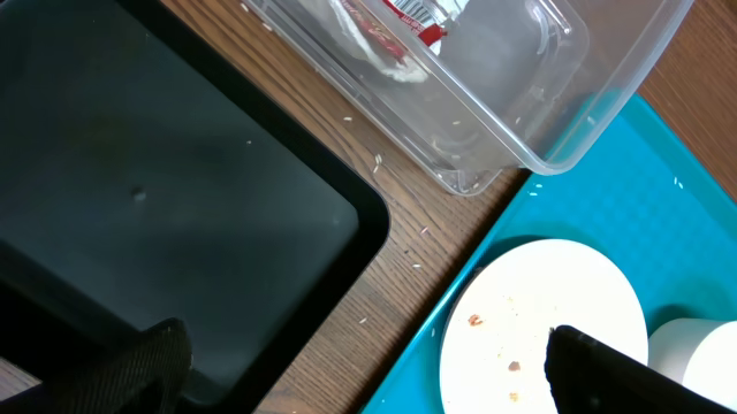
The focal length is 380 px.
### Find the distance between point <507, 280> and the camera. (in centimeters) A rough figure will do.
Around 29 centimeters.

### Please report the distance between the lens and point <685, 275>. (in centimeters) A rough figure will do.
Around 35 centimeters.

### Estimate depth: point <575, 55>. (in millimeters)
Around 310 millimeters.

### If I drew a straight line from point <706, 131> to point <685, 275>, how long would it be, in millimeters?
Around 143 millimeters.

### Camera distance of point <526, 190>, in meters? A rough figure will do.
Around 0.30 meters.

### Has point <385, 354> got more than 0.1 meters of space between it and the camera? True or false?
True.

